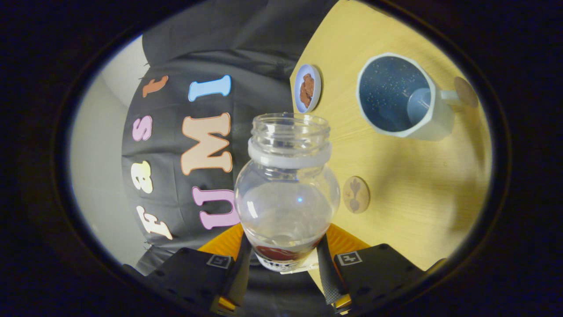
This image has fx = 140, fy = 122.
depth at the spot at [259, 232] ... 7.5 centimetres.
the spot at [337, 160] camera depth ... 36.6 centimetres.
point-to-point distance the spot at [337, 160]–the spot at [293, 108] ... 49.6 centimetres.
